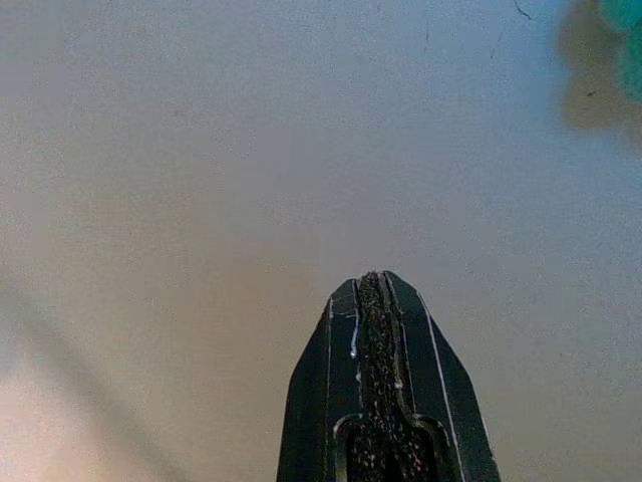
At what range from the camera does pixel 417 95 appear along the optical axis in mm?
204

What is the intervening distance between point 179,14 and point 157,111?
0.207 ft

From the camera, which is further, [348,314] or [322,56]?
[322,56]

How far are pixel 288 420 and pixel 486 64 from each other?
0.18 metres

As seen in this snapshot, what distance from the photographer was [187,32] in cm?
22.4

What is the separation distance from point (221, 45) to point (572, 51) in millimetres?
170

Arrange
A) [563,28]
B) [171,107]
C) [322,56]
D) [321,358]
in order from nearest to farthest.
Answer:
[321,358], [563,28], [322,56], [171,107]

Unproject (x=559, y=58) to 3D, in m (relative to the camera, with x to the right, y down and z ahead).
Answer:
(0.102, -0.078, 0.174)

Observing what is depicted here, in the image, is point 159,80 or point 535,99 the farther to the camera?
point 159,80

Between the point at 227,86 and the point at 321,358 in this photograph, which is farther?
the point at 227,86

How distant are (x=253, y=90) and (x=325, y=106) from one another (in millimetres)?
43

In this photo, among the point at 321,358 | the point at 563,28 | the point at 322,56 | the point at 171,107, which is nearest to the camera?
the point at 321,358

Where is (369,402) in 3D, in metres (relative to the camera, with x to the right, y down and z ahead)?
(0.008, 0.027, 0.068)

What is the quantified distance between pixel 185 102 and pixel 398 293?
0.704 ft

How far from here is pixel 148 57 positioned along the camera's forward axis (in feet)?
0.79

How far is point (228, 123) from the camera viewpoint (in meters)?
0.25

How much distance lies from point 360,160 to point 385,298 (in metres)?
0.16

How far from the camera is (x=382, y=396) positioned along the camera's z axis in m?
0.07

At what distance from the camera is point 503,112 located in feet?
0.64

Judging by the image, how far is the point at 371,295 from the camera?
86mm

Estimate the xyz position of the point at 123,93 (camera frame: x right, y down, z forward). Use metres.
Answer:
(-0.125, -0.094, 0.260)

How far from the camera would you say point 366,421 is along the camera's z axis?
0.07m

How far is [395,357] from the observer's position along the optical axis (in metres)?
0.07
